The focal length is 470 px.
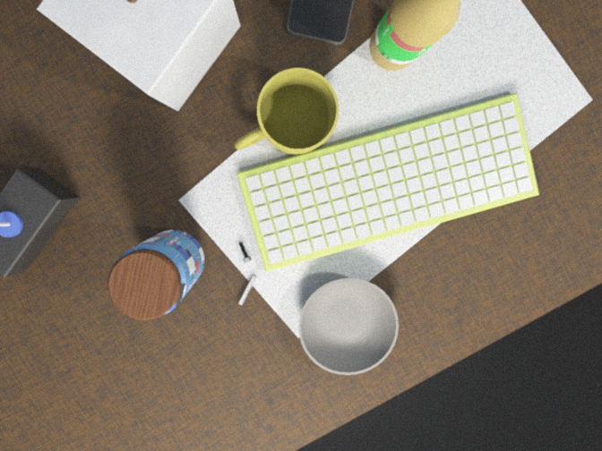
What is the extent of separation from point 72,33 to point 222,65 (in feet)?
0.594

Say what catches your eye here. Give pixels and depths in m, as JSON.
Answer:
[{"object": "mug", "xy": [295, 112], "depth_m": 0.578}, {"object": "jar", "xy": [155, 275], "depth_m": 0.459}, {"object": "bowl", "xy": [348, 326], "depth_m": 0.614}, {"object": "keyboard", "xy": [389, 182], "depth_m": 0.583}]

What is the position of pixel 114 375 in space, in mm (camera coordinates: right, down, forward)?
(-247, 198, 615)

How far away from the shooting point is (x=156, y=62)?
1.457ft

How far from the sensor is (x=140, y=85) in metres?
0.446

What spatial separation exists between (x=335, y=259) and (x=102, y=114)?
13.52 inches

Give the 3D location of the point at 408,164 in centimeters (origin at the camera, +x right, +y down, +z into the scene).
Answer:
(13.3, -7.6, 57.8)

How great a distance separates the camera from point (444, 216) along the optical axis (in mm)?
591

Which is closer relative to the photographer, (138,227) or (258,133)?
(258,133)

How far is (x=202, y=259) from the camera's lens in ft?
1.918

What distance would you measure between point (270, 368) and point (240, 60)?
39.7 centimetres

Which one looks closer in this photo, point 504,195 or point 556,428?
point 504,195

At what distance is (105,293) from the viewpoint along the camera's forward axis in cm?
60.2

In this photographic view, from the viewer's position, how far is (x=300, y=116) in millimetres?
579

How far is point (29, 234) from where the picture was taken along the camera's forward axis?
53.5 centimetres

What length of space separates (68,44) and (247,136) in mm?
259

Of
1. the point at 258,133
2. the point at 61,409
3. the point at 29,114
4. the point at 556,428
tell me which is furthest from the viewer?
the point at 556,428

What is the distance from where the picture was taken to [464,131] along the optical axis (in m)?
0.579
